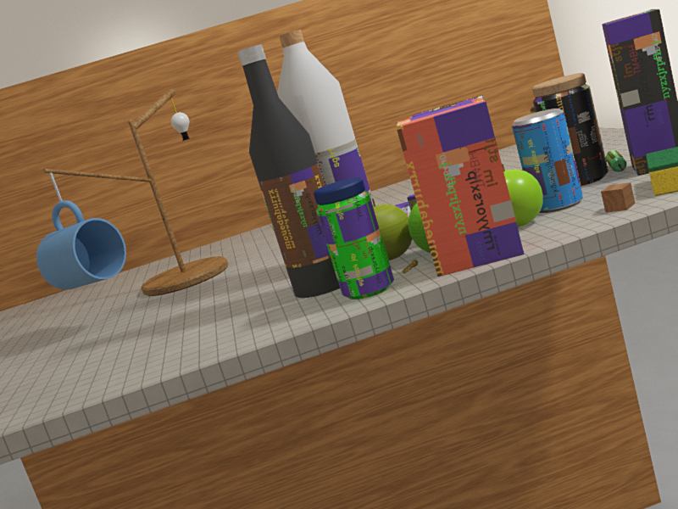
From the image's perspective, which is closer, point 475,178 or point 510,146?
point 475,178

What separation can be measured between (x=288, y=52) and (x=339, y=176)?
0.173 meters

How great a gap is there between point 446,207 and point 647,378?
1846 millimetres

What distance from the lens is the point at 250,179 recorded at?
5.128ft

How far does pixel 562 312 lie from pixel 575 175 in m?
0.783

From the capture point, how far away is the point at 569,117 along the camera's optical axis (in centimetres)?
107.4

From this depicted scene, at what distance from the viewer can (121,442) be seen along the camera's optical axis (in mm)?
1611

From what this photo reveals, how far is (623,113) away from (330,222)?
467mm

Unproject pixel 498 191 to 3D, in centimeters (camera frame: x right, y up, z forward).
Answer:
(17.2, 6.8, 85.1)

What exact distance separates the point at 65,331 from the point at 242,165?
1.716 ft

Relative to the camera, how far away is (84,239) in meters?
1.171

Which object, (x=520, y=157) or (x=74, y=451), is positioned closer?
(x=520, y=157)

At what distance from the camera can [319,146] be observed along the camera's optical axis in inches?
40.29

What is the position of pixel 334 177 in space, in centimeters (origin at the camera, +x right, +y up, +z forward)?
(-0.6, 10.0, 103.2)

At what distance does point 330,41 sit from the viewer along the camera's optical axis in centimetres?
154.3

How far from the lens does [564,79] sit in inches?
42.51

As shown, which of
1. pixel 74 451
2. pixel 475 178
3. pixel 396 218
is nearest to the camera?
pixel 475 178

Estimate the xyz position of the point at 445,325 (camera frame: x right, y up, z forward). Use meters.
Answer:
(0.227, -0.151, 1.686)

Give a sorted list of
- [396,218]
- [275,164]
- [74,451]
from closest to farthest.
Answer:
[275,164] < [396,218] < [74,451]

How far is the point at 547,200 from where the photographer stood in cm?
100.4

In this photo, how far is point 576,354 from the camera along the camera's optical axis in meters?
1.751

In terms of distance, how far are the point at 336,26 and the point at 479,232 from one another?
0.812 meters
